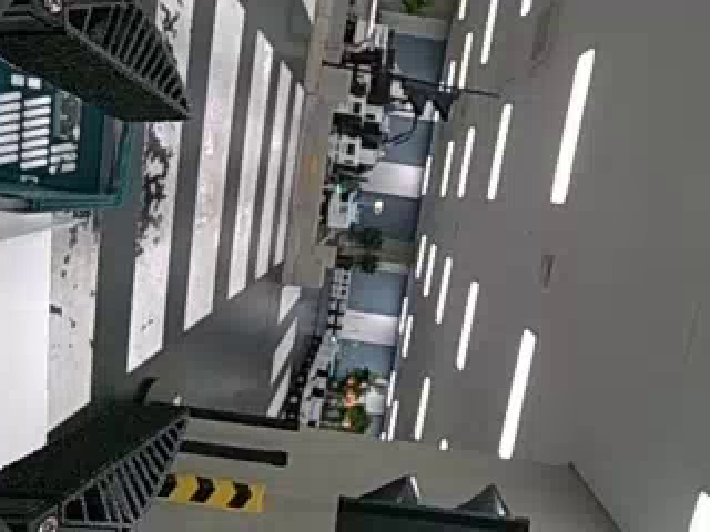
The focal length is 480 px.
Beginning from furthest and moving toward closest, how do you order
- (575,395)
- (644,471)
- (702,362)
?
(575,395), (644,471), (702,362)

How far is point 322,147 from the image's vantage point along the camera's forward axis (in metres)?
7.093

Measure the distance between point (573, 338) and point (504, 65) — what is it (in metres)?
4.722

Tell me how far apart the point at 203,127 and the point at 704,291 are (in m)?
2.872

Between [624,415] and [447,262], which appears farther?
[447,262]

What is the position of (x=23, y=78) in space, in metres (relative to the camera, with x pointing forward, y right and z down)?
(0.432, -0.293, -0.166)

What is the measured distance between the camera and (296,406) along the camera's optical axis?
28.285 ft

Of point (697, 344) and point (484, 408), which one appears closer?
point (697, 344)

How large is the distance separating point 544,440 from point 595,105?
2591mm

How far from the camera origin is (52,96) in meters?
0.435

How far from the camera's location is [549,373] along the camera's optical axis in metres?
3.694

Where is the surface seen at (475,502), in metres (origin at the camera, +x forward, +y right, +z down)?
(1.867, 0.476, 0.930)

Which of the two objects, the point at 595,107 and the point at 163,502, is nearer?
the point at 163,502

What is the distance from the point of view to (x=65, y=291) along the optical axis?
1891 millimetres

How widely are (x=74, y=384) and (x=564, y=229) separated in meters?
3.488

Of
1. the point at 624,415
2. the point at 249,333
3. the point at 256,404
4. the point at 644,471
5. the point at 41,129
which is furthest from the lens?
the point at 256,404

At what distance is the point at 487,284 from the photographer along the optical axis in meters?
5.929

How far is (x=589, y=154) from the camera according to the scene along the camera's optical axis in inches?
141.45

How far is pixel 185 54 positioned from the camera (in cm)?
259.2

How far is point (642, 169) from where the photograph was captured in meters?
2.819

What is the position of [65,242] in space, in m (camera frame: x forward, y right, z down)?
(1.844, -1.090, -0.088)

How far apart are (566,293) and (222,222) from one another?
268.5cm

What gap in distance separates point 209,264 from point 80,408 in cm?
156.0
